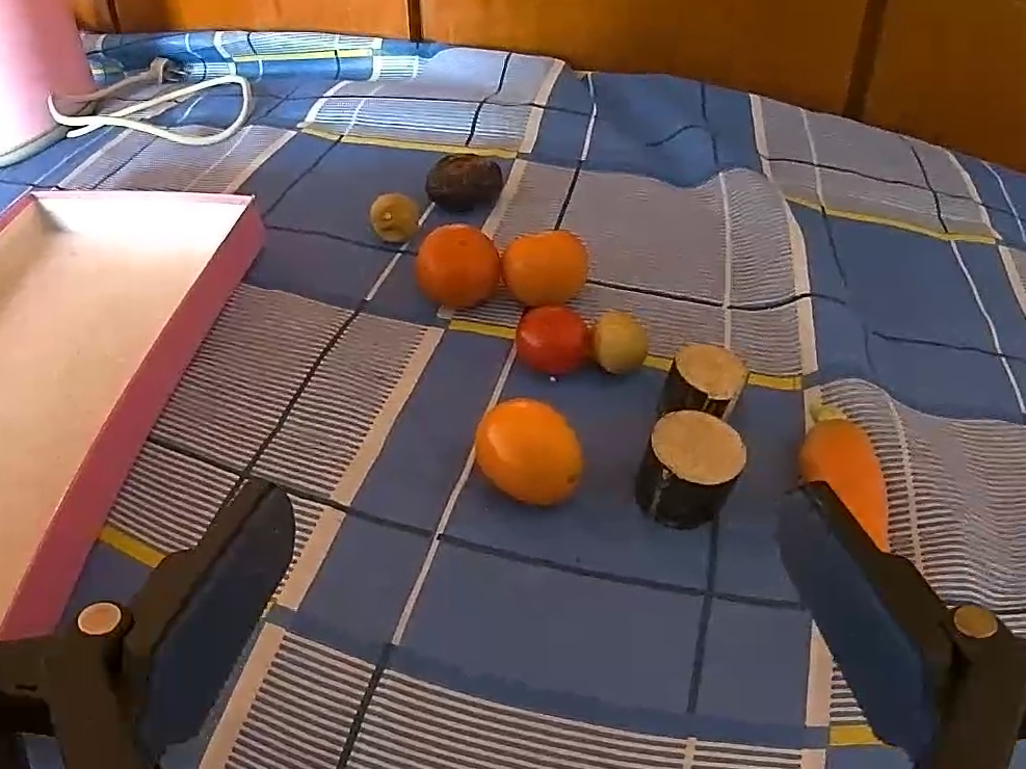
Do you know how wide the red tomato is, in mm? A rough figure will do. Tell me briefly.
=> Approximately 31 millimetres.
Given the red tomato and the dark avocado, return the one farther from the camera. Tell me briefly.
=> The dark avocado, I'd say.
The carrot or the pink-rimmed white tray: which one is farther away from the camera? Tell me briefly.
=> Looks like the pink-rimmed white tray.
